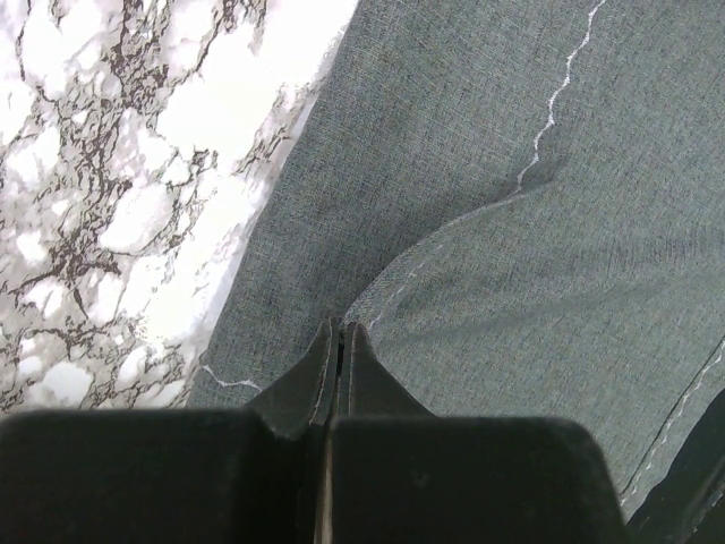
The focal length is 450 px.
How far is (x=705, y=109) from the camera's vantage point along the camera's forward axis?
26.3 centimetres

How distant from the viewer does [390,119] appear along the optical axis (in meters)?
0.226

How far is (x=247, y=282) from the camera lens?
0.750 ft

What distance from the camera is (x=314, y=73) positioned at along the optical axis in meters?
0.213

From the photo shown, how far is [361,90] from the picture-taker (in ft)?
0.715

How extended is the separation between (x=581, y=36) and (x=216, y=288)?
0.775 feet

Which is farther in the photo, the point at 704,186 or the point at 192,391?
the point at 704,186

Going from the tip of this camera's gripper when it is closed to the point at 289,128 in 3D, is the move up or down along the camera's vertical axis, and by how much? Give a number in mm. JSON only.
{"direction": "up", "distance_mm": 91}

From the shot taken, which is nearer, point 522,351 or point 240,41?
point 240,41

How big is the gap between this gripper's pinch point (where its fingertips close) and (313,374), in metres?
0.052

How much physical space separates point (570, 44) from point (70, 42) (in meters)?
0.244

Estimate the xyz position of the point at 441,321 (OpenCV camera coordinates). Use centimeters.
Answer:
(4.3, 2.5, 25.4)

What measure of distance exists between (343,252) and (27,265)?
15.0 cm

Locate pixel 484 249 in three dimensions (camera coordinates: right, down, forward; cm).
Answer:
(6.7, -1.6, 25.2)

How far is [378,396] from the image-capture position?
0.279 ft

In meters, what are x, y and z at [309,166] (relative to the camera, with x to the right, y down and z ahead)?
(-0.028, -0.056, 0.222)

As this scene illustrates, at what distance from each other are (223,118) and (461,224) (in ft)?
0.444

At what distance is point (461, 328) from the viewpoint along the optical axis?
0.260 m

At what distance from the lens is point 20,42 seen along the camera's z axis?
18.6 centimetres

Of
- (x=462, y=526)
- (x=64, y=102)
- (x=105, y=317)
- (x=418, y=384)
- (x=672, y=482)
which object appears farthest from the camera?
(x=672, y=482)

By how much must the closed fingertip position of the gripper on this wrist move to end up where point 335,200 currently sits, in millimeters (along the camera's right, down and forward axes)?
(-9, -59, 81)

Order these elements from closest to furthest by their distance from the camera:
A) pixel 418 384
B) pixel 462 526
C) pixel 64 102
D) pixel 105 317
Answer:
1. pixel 462 526
2. pixel 64 102
3. pixel 105 317
4. pixel 418 384

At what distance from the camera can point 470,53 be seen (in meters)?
0.228

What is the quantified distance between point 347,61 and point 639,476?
0.338m

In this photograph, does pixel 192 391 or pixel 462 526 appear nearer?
pixel 462 526

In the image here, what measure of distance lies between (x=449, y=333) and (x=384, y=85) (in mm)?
140

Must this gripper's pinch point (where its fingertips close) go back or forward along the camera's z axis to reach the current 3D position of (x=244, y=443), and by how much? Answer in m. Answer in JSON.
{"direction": "back", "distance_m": 0.110}
